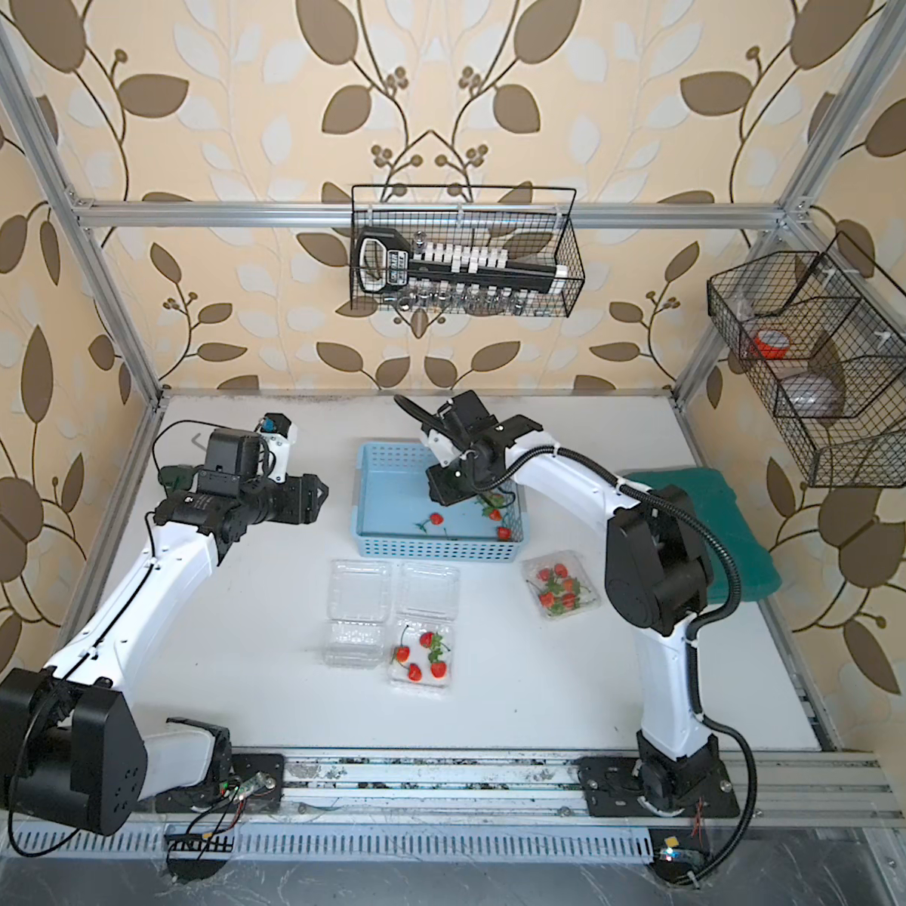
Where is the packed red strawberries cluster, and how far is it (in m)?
(561, 595), 0.925 m
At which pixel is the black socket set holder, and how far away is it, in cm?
(436, 276), 86.7 cm
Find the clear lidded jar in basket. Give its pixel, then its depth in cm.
(796, 392), 73.5 cm
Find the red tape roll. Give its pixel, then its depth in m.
(775, 352), 0.842 m
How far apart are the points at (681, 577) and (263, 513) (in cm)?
47.7
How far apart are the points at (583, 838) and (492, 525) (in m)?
0.473
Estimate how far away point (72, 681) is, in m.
0.423
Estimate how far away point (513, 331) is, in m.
1.157
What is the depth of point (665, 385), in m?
1.269
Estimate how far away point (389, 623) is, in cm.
89.2
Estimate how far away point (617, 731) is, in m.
0.805
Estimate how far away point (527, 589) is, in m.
0.927
